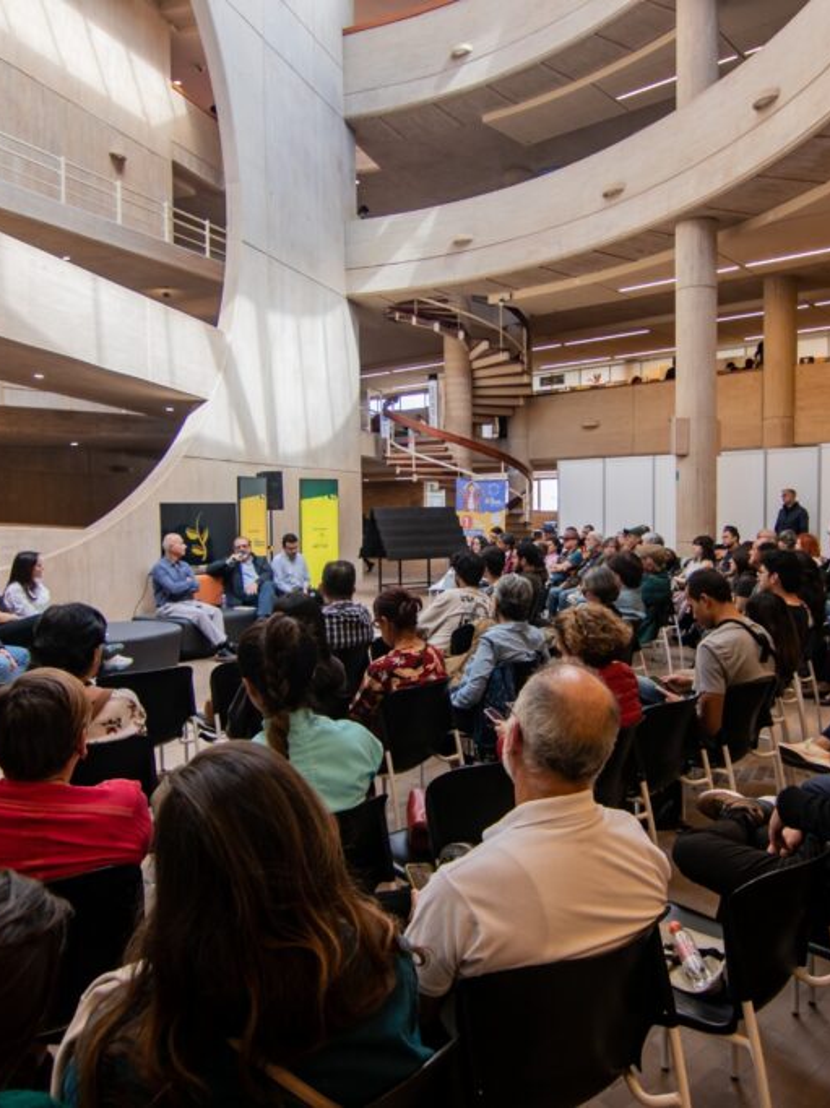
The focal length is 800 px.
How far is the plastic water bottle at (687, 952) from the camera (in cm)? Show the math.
Opposite edges: (668, 922), (706, 988)
Real size ≈ 17.9 cm
Size in pixels = √((706 − 668)² + (988 − 922)²) = 76 px
Distance from the camera = focal length × real size ÷ size in pixels = 800 × 17.9 ÷ 76 = 188.4 cm
